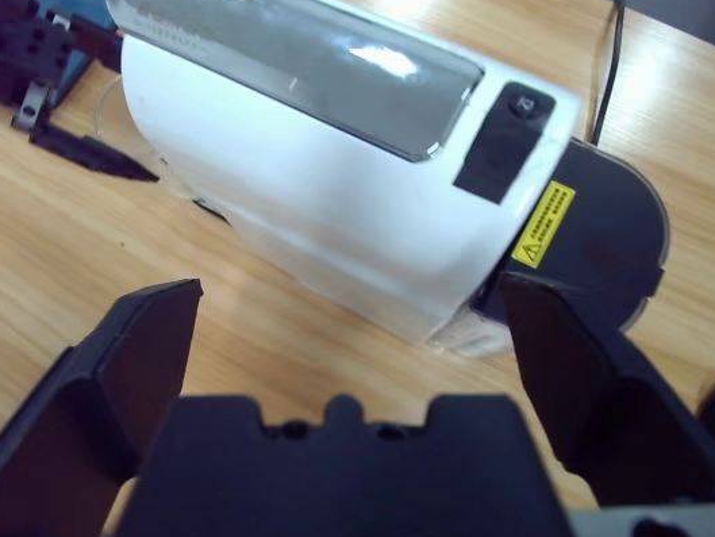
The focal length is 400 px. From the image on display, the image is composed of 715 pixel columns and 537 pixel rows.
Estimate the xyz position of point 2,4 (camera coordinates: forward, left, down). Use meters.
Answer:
(0.226, 0.203, -0.151)

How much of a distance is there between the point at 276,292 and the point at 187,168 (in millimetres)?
164

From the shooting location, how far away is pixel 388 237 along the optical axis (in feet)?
0.589

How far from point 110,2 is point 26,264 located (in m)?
0.318

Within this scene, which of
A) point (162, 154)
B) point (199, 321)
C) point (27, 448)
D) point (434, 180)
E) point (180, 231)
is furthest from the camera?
point (180, 231)

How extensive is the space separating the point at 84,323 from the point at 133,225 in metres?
0.104

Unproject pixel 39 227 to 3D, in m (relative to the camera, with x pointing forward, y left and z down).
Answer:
(0.393, 0.318, -0.041)

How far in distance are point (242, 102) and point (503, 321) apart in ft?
0.494

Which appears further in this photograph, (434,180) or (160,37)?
(160,37)

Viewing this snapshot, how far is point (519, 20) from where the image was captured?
43.9 cm

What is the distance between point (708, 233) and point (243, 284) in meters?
0.426

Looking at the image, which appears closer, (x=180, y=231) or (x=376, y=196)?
(x=376, y=196)

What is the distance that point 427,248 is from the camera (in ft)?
0.565

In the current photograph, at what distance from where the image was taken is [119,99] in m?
0.431

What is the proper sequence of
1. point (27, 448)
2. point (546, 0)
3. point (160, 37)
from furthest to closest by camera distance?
point (546, 0) → point (160, 37) → point (27, 448)

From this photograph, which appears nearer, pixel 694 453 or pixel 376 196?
pixel 694 453

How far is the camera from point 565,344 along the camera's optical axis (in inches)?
3.54

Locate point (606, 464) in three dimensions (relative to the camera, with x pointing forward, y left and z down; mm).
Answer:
(79, -50, 39)

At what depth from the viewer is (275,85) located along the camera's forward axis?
0.169 meters

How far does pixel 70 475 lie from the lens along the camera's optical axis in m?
0.066

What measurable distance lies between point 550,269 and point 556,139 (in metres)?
0.066

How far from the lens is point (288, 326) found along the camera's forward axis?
36.0 cm

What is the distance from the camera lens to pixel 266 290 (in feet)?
1.214
